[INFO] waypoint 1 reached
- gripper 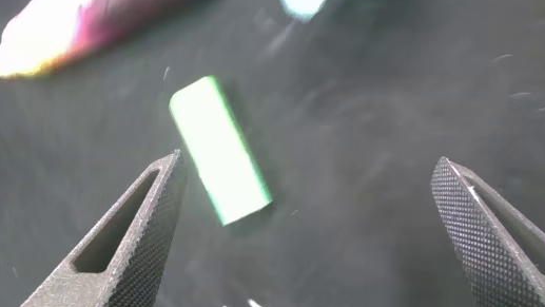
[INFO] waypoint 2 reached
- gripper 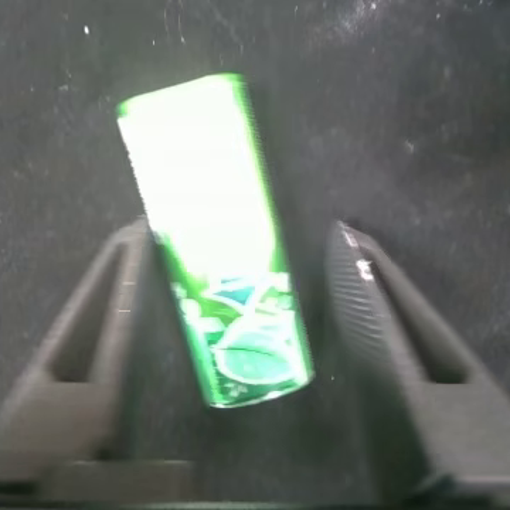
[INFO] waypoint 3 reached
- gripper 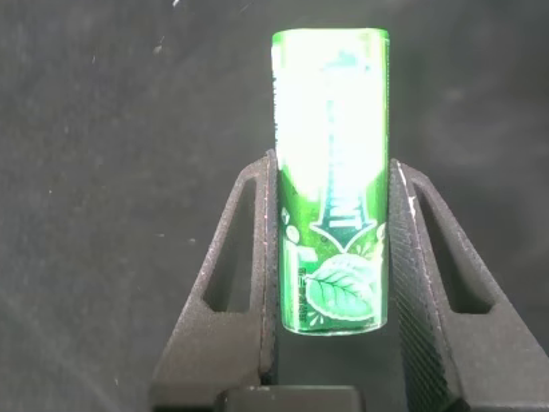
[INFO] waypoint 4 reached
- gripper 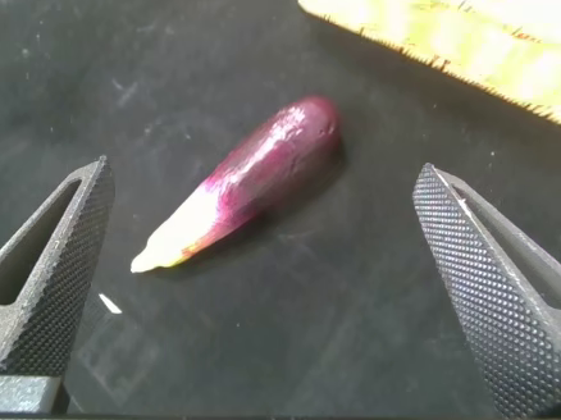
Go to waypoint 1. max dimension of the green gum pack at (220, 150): 0.082 m
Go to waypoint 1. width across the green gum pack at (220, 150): 0.031 m
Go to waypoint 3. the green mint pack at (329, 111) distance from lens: 0.104 m
